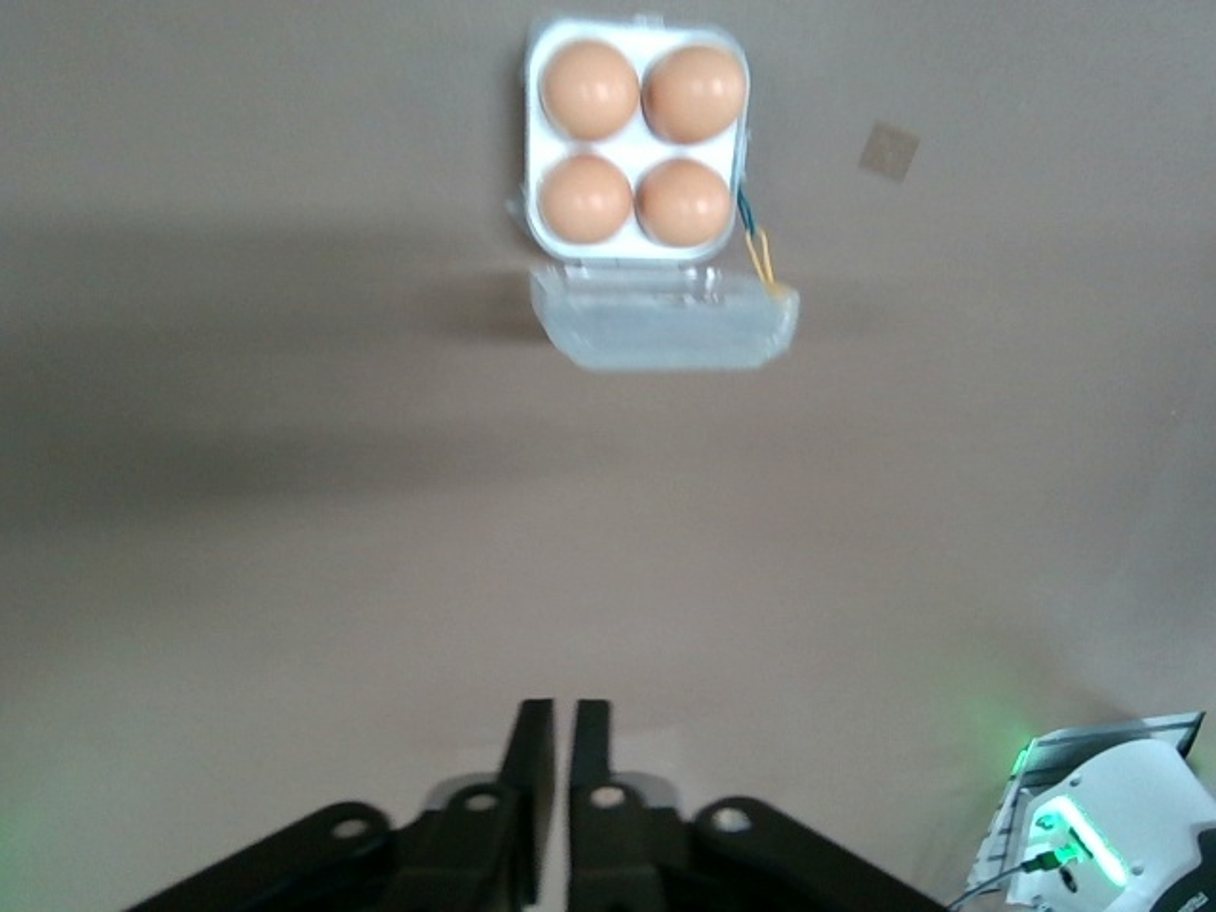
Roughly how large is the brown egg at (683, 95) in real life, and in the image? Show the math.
Physical size ≈ 4.4 cm
Edges: (645, 95), (745, 95)
Apparent size = 745 - 645 = 100 px
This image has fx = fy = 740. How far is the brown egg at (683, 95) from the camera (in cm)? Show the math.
Distance = focal length × physical size / apparent size = 740 × 4.4 / 100 = 32.6 cm
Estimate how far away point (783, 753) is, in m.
0.601
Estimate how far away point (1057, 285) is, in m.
0.455
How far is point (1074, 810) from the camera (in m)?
0.648
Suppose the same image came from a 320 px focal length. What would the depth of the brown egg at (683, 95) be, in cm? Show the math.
Distance = focal length × physical size / apparent size = 320 × 4.4 / 100 = 14.1 cm
